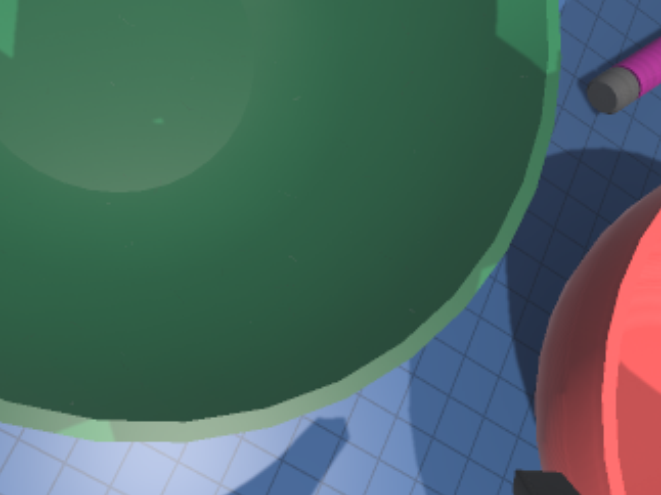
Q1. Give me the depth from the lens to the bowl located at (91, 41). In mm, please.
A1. 173 millimetres

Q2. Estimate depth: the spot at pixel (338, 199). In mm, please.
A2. 180 millimetres

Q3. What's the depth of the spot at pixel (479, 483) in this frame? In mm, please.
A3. 206 millimetres

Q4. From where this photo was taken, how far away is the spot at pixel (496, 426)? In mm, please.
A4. 210 millimetres

